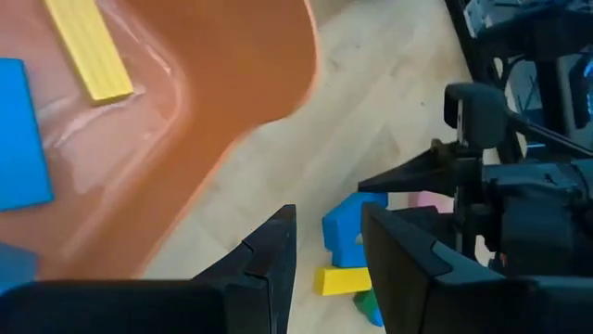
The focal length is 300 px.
To center the orange bin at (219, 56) on the tool axis, the gripper moves 60 millimetres to the left and 58 millimetres up.
Along the tool axis, the yellow bar at (77, 17) sits beyond the tool tip by 91 millimetres.
The distance from the fingertips to the blue block at (25, 188) is 155 millimetres.
The side-to-side move that centers the gripper on the yellow bar at (77, 17) is 137 millimetres to the left.
